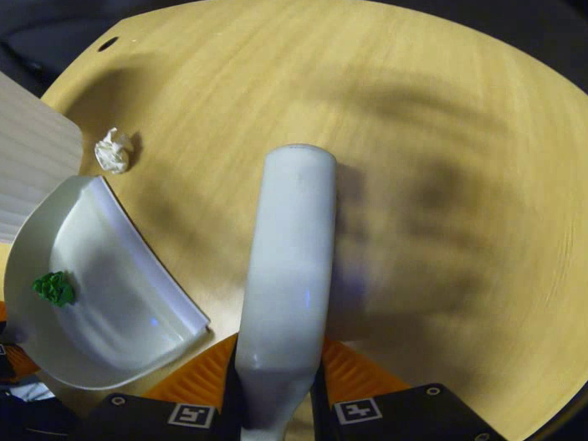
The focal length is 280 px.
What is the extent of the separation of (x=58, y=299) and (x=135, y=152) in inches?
6.91

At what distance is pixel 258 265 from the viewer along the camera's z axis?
10.7 cm

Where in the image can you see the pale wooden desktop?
(438, 163)

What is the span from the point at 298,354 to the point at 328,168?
8.8cm

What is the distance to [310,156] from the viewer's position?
4.62 inches

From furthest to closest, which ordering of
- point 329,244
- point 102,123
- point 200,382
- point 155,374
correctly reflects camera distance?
point 102,123 > point 155,374 > point 329,244 > point 200,382

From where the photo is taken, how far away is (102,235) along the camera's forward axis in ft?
0.647

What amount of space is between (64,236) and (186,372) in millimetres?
229

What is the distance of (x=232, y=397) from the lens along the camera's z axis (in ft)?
0.255

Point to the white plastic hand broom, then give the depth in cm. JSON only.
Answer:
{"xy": [286, 264], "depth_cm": 10.4}

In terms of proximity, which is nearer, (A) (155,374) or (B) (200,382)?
(B) (200,382)

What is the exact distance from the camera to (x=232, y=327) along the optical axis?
0.540 feet

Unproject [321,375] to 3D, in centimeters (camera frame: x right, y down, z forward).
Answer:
(1.3, 6.8, 9.2)

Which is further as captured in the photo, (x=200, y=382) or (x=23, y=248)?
(x=23, y=248)

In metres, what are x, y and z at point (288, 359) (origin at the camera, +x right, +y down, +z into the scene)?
(-0.001, 0.059, 0.092)

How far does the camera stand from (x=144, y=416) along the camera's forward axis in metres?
0.050

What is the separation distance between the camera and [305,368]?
0.302 feet

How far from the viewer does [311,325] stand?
0.320 ft

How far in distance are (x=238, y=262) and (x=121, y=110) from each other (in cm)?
23.6
